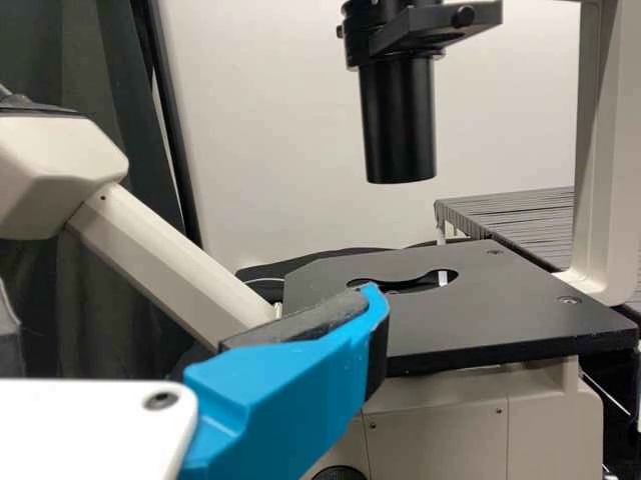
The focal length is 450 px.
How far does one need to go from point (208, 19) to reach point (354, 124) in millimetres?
423

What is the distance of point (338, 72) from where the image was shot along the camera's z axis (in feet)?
3.582

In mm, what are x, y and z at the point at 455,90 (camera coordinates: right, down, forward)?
(332, -352, 1090)

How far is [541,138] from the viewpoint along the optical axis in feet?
3.647

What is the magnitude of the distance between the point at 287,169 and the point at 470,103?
1.553ft

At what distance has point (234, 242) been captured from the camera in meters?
1.208

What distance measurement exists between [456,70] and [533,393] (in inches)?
36.74

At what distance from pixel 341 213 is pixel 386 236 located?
0.441 ft

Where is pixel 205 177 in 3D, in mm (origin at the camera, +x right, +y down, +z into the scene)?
(-288, -153, 1166)

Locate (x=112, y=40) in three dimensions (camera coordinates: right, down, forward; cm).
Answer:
(-44.7, -42.9, 99.2)

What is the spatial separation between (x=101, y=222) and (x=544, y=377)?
0.348 metres

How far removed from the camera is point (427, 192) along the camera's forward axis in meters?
1.156

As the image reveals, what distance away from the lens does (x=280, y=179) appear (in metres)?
1.160

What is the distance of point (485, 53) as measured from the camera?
3.498 feet

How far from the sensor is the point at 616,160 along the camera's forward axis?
0.996 ft

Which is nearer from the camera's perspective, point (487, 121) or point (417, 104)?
point (417, 104)

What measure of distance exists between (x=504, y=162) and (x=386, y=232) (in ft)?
1.111

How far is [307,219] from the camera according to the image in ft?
3.891

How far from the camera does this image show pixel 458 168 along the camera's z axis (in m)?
1.136

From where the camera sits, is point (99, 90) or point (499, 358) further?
point (99, 90)

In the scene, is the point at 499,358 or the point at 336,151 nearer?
the point at 499,358
